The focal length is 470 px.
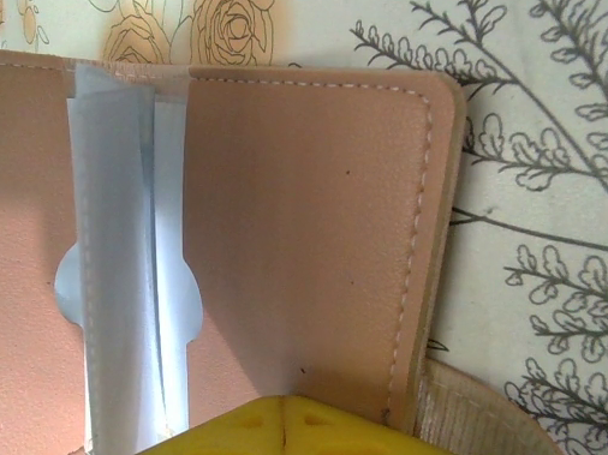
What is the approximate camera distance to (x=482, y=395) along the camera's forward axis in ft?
0.221

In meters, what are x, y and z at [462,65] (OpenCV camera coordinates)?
(0.021, -0.021, 0.063)

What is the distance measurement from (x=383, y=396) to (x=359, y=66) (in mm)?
52

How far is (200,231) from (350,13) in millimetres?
49

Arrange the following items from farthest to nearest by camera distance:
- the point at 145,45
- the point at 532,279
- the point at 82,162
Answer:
1. the point at 145,45
2. the point at 82,162
3. the point at 532,279

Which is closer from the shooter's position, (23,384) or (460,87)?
(460,87)

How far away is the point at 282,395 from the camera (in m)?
0.089

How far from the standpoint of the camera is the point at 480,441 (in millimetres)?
68

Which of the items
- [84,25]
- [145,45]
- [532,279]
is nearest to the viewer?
[532,279]

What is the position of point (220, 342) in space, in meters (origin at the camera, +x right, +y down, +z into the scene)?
(-0.018, 0.025, 0.099)

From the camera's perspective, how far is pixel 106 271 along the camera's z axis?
9.3cm

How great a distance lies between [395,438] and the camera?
71 millimetres

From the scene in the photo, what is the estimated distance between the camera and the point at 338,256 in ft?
0.247

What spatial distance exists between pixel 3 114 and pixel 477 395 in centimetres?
9.6

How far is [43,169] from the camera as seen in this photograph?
0.309ft

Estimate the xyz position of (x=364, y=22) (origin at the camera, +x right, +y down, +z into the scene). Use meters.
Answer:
(0.009, -0.031, 0.072)

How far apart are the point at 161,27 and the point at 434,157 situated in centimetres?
7.7

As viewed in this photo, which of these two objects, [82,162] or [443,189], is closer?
[443,189]

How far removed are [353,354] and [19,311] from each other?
7.2 cm

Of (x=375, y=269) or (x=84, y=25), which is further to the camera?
(x=84, y=25)

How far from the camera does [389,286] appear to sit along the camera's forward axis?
0.071m

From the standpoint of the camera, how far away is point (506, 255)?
2.49 inches
